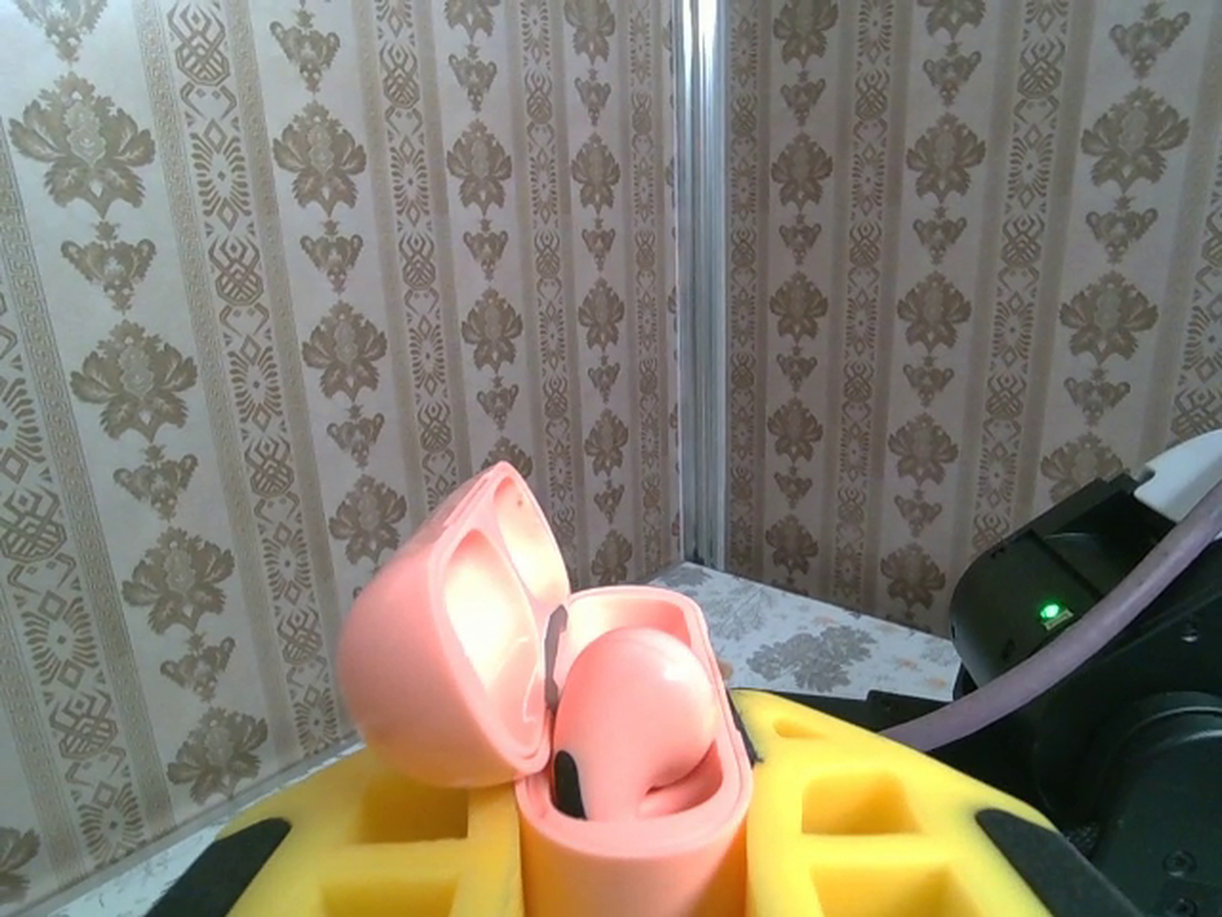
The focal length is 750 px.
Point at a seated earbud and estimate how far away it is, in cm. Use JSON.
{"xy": [634, 730], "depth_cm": 6.9}
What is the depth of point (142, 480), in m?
0.47
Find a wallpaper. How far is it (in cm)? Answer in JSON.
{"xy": [337, 258], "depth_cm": 54.0}
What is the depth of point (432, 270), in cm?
60.1
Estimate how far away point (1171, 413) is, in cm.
58.6
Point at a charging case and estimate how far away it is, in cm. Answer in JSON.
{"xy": [443, 667], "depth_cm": 5.5}
